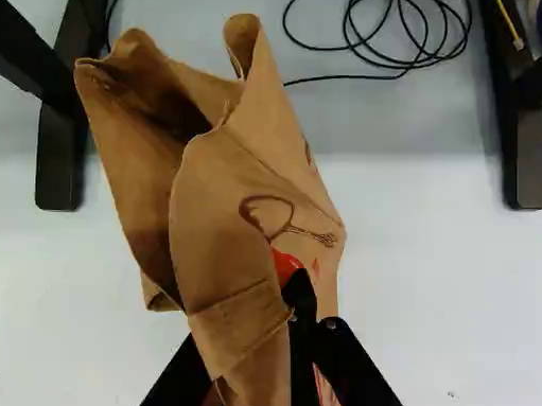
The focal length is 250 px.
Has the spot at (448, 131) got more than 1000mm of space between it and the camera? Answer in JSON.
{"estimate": false}
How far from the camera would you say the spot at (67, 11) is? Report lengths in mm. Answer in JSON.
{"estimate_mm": 529}
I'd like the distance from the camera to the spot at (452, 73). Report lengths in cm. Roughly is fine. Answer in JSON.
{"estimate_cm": 56}
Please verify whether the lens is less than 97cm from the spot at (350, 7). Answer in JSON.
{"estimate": true}
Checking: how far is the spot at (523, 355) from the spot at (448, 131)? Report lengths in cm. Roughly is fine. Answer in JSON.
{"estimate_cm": 45}
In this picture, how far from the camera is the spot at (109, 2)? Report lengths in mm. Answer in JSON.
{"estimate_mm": 590}
